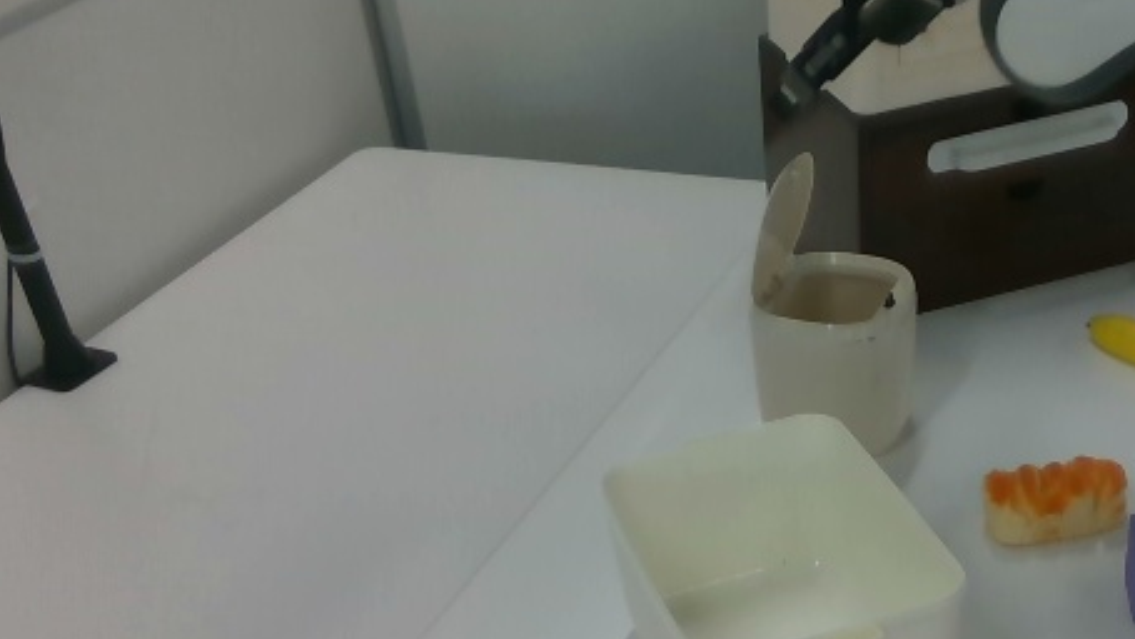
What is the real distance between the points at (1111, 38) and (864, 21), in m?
0.225
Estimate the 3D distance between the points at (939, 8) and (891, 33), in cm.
3.7
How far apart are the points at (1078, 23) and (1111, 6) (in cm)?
2.1
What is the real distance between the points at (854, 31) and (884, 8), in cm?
3.0
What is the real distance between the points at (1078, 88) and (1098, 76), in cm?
1.6
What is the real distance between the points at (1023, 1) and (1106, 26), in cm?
5.2
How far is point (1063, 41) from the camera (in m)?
0.917
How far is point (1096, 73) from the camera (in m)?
0.931
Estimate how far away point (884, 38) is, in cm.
108.6
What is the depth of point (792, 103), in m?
1.185
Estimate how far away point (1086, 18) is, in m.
0.906
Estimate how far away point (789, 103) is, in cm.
117.8
